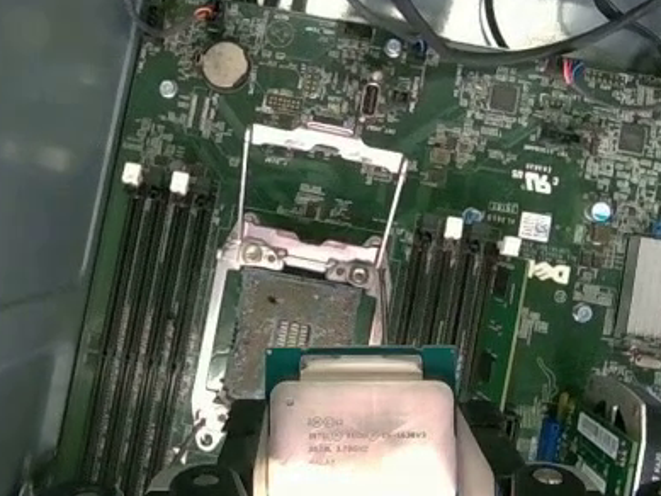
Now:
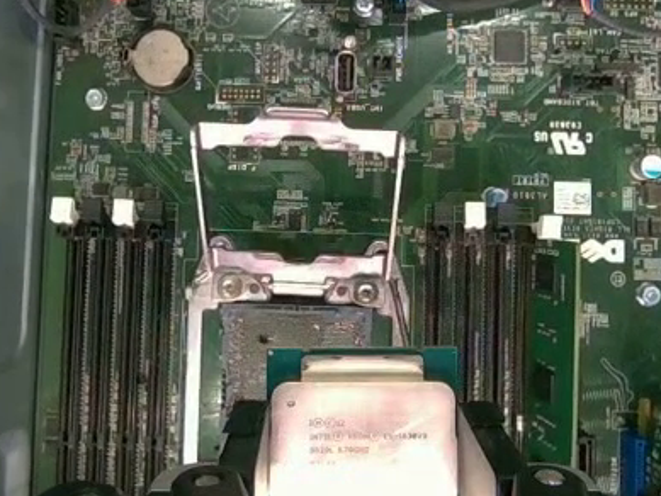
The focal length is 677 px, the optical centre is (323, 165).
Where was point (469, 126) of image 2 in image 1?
[462, 157]
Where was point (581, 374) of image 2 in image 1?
[516, 364]
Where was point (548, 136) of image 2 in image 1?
[523, 175]
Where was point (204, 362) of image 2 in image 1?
[222, 310]
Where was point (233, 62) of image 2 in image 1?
[281, 76]
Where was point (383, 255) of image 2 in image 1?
[377, 248]
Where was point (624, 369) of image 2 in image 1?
[553, 368]
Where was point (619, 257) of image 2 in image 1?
[564, 279]
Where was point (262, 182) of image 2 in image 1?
[290, 175]
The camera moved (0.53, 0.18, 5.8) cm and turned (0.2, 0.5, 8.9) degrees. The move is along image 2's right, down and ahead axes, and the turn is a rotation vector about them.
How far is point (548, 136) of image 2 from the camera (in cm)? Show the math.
Match in image 1: (523, 175)
Lens distortion: small
Without the rotation = (523, 175) rotated by (-0.2, -0.5, -8.9) degrees = (516, 147)
Shift in x = 516 − 548 = -32 px
Pixels from centre = 516 − 323 = 193 px
Depth = (focal length × move right − pixels from centre × move ahead) ÷ shift = (677 × 0.53 − 193 × 5.8) ÷ (-32) = (358.81 − 1119.4) ÷ (-32) = -760.59 ÷ (-32) = 23.8 cm
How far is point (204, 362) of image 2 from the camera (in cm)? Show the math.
Match in image 1: (222, 310)
Lens distortion: small
Without the rotation = (222, 310) rotated by (-0.2, -0.5, -8.9) degrees = (240, 327)
Shift in x = 240 − 204 = 36 px
Pixels from centre = 240 − 323 = -83 px
Depth = (focal length × move right − pixels from centre × move ahead) ÷ shift = (677 × 0.53 − (-83) × 5.8) ÷ 36 = (358.81 − (-481.4)) ÷ 36 = 840.21 ÷ 36 = 23.3 cm
